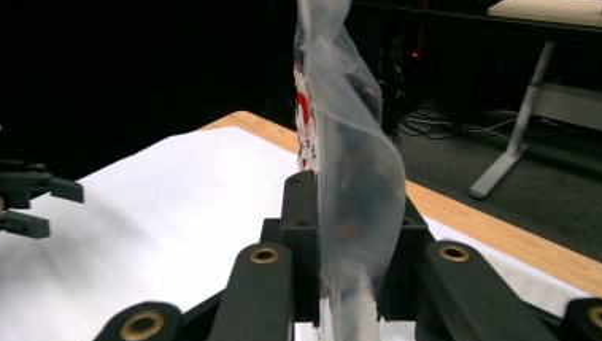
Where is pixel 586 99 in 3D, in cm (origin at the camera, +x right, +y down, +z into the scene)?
(110.9, -27.8, 130.3)

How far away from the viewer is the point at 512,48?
1.60 m

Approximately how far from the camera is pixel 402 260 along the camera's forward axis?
79mm

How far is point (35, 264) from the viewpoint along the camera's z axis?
440 mm

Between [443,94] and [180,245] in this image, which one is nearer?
[180,245]

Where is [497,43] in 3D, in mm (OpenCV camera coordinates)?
(940, -607, 1619)

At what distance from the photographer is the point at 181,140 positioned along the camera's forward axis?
66.7 cm

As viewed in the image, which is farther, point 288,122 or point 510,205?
point 288,122

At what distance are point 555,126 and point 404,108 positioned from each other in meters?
0.77

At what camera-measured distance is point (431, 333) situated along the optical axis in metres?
0.07

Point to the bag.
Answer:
(347,167)

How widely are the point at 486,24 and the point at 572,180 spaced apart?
98.1 cm

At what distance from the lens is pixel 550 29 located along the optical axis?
0.84 metres

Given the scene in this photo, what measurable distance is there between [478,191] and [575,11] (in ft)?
2.34

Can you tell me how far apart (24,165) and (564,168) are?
6.204ft

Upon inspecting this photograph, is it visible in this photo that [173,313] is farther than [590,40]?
No

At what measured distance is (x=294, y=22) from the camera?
1.50m

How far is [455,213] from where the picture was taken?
1.550 ft
